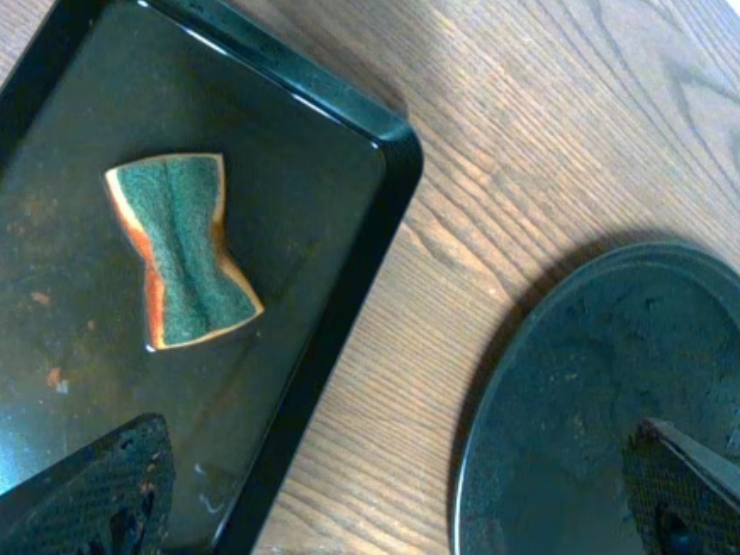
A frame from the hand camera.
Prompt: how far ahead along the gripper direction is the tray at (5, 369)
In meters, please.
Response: 0.133

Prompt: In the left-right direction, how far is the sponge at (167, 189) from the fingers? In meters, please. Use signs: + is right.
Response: -0.110

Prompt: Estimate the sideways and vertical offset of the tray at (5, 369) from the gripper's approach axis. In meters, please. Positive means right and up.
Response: [-0.183, -0.090]

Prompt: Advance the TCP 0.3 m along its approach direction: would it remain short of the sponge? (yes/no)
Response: no

